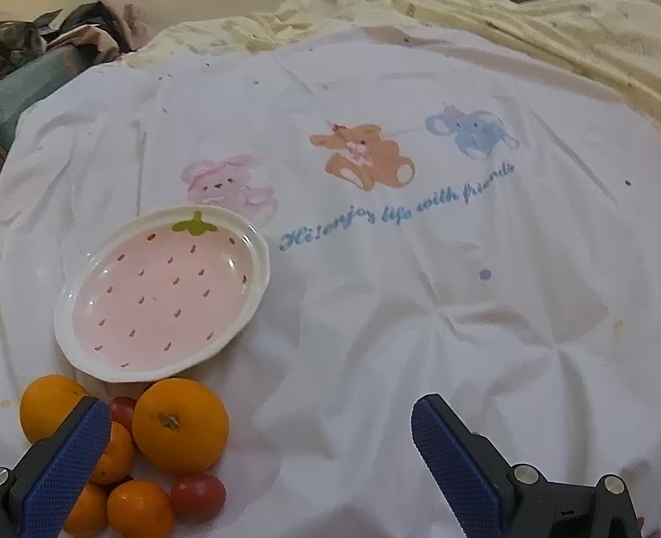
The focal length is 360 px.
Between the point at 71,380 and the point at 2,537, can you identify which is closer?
the point at 2,537

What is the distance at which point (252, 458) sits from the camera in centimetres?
19.8

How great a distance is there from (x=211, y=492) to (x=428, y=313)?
197 millimetres

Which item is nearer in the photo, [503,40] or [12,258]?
[12,258]

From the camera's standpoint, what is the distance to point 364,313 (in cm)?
25.6

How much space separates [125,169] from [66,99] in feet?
1.003

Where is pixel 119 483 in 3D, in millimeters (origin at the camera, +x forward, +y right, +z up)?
(172, -128, -136)

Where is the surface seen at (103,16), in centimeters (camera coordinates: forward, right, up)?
(89.5, -75.2, 95.2)

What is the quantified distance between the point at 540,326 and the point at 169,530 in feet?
0.956

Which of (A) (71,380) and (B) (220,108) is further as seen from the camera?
(B) (220,108)

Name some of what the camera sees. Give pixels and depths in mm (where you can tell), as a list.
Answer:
- cream quilt (573, 32)
- sheet (454, 316): 268 mm
- pink strawberry-pattern plate (159, 298): 297 mm

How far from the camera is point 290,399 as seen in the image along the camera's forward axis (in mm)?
223

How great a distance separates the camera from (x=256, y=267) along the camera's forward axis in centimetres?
29.4

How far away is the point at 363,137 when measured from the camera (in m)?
0.426

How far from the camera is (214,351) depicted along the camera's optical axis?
22.7cm

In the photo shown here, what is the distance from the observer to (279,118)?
47.4 cm

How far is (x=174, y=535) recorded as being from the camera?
0.526 ft

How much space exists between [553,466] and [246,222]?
0.309 metres
